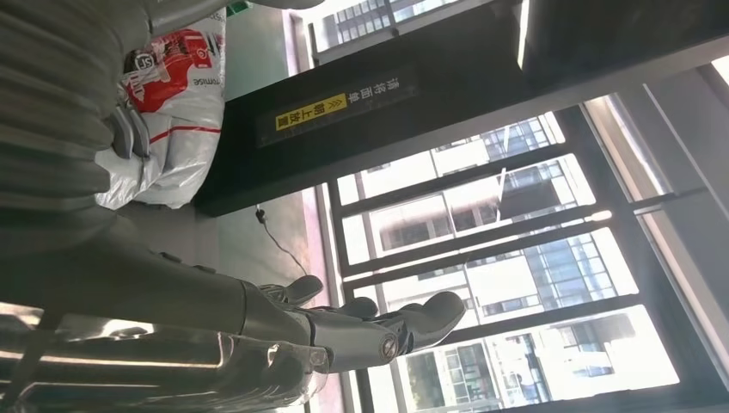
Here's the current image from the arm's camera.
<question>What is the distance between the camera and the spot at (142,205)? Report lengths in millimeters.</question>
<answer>I'd say 370mm.</answer>
